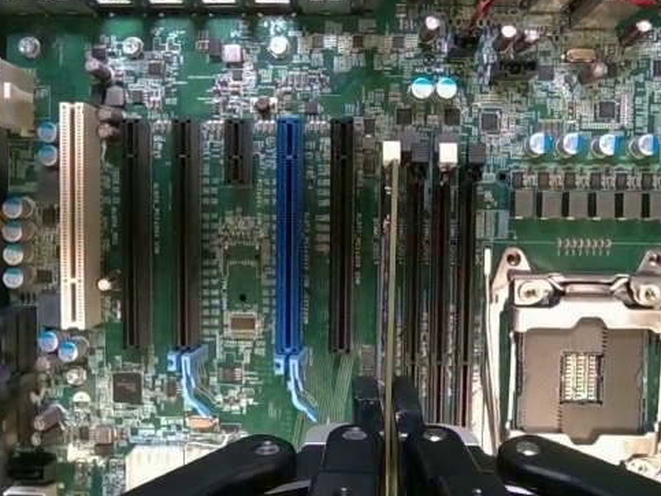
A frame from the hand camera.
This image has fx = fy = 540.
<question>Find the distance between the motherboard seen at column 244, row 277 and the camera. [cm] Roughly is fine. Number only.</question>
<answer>22</answer>
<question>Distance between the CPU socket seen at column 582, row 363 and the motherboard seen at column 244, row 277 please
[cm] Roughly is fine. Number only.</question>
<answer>14</answer>
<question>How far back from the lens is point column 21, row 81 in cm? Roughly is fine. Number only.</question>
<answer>20</answer>
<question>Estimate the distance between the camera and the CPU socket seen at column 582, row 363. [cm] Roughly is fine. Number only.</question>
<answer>21</answer>
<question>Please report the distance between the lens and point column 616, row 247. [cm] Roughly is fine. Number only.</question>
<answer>21</answer>
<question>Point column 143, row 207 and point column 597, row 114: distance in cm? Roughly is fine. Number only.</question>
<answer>18</answer>
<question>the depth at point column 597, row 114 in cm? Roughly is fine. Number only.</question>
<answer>21</answer>
